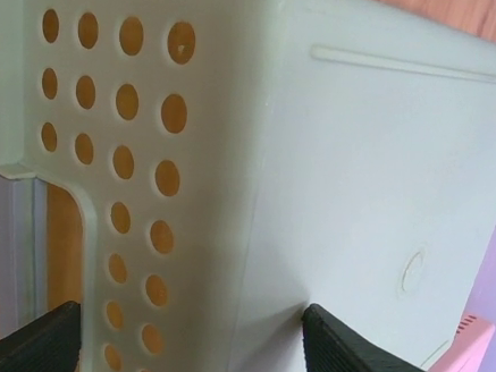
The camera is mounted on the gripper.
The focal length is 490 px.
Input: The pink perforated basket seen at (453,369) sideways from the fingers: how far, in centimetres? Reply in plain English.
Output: That's 20.5 centimetres right.
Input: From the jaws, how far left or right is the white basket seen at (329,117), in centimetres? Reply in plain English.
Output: 3.5 centimetres right.
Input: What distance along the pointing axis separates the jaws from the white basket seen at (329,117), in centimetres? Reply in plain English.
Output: Around 1.9 centimetres to go.
